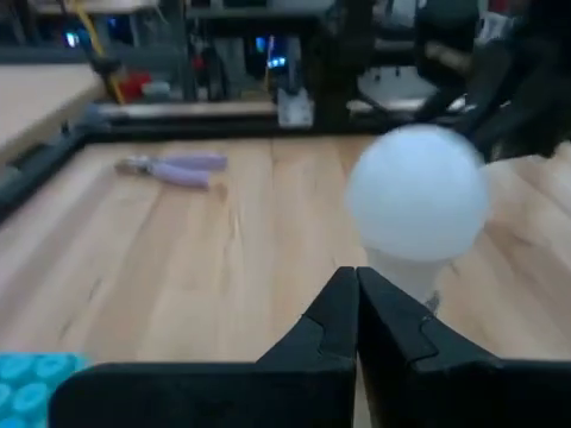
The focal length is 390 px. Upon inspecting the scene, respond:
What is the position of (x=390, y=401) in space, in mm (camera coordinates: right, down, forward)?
(19, 35, 69)

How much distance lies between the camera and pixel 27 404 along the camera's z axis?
0.689 feet

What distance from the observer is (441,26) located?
257 millimetres

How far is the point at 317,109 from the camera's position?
1.891 ft

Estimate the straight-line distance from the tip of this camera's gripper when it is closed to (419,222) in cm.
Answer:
5.0

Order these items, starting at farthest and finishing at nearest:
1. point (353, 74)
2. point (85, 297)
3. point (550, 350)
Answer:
point (353, 74), point (85, 297), point (550, 350)

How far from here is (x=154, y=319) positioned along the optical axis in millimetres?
293

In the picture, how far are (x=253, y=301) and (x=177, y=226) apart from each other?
138 mm

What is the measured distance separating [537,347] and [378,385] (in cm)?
23.7

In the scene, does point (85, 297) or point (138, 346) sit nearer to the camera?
point (138, 346)

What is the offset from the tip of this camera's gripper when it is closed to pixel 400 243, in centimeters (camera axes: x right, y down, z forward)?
(2.4, -0.9, 4.1)

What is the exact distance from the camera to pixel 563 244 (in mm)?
341

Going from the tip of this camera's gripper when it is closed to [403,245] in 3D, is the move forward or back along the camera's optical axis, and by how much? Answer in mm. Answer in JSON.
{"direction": "forward", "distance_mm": 41}

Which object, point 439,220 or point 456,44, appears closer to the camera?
point 439,220

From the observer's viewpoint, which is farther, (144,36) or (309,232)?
(144,36)

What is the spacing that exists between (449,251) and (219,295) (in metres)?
0.206

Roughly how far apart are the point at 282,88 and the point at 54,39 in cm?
302.8

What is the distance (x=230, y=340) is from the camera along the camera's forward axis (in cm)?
27.2

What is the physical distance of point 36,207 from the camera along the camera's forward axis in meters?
0.439

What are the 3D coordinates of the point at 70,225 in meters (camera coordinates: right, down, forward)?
(-0.212, 0.011, 0.406)

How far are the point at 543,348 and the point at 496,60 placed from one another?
195mm

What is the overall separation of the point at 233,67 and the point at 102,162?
106.74 inches

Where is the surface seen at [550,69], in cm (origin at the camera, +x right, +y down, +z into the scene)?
(15.1, -8.3, 20.4)

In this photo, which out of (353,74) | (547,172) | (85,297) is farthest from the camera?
(353,74)

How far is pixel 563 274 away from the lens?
0.307 metres

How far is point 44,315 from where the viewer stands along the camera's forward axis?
302 millimetres

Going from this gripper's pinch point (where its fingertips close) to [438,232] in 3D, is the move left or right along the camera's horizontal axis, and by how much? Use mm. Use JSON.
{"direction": "right", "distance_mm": 38}
